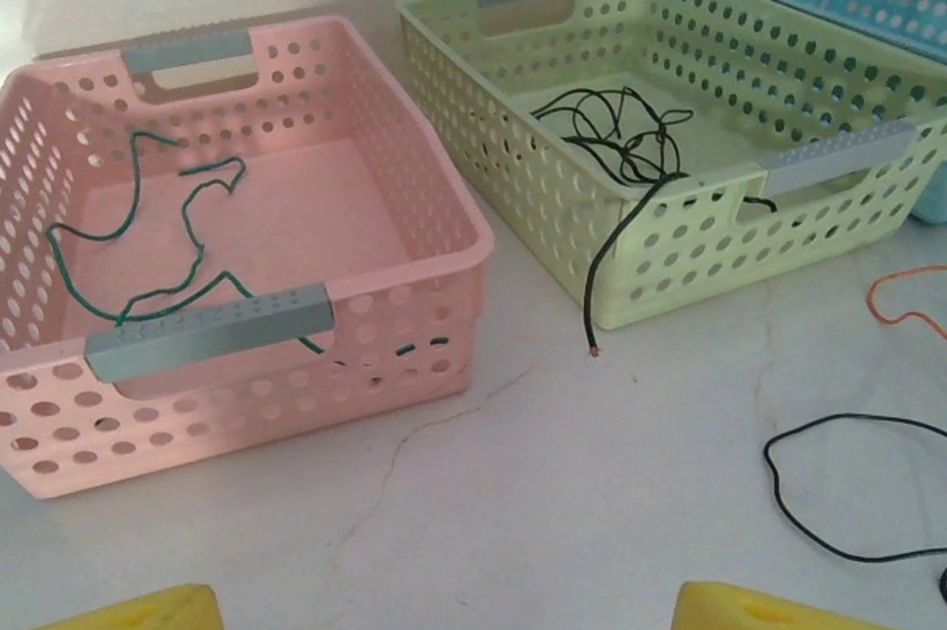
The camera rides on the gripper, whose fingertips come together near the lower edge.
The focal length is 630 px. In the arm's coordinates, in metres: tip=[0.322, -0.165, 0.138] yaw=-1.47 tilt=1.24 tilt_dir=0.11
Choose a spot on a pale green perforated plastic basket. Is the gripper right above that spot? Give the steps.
Pale green perforated plastic basket: at (821, 119)
Where the gripper would land: below the picture
Gap right in the picture ≈ 0.225 m
Gap up in the picture ≈ 0.337 m
Picture right, in the arm's axes = (cos(yaw), sin(yaw)) = (cos(-1.47), sin(-1.47)) = (0.101, -0.995)
Picture up, in the arm's axes = (-sin(yaw), cos(yaw)) = (0.995, 0.101)
Move = gap right * picture right + gap up * picture up = 0.225 * (0.101, -0.995) + 0.337 * (0.995, 0.101) = (0.358, -0.190) m
Target = tip + move = (0.322, -0.165) + (0.358, -0.190) = (0.680, -0.355) m
Distance to move = sqrt(0.358^2 + (-0.190)^2) = 0.405 m
Lined up (within 0.02 m)? 0.405 >= 0.02, so no
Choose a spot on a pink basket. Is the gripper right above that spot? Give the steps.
Pink basket: at (351, 223)
Where the gripper would land: below the picture
Gap right in the picture ≈ -0.060 m
Gap up in the picture ≈ 0.300 m
Picture right, in the arm's axes = (cos(yaw), sin(yaw)) = (cos(-1.47), sin(-1.47)) = (0.101, -0.995)
Picture up, in the arm's axes = (-sin(yaw), cos(yaw)) = (0.995, 0.101)
Move = gap right * picture right + gap up * picture up = -0.060 * (0.101, -0.995) + 0.300 * (0.995, 0.101) = (0.292, 0.090) m
Target = tip + move = (0.322, -0.165) + (0.292, 0.090) = (0.614, -0.075) m
Distance to move = sqrt(0.292^2 + 0.090^2) = 0.306 m
Lined up (within 0.02 m)? 0.306 >= 0.02, so no
